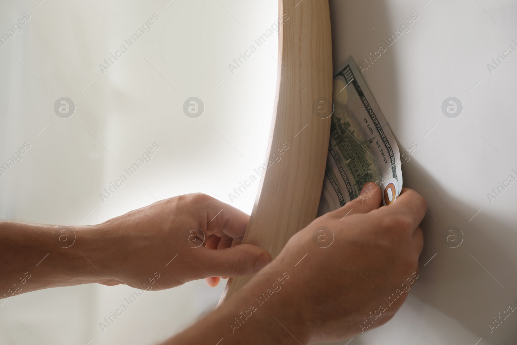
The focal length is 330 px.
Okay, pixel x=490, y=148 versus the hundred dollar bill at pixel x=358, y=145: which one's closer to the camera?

Pixel x=490, y=148

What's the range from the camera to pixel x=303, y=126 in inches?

12.5 inches

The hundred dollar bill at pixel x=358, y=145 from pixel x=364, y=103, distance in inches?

1.5 inches

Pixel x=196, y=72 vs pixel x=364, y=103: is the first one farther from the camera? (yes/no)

Yes

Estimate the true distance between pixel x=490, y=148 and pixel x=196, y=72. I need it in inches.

11.8 inches

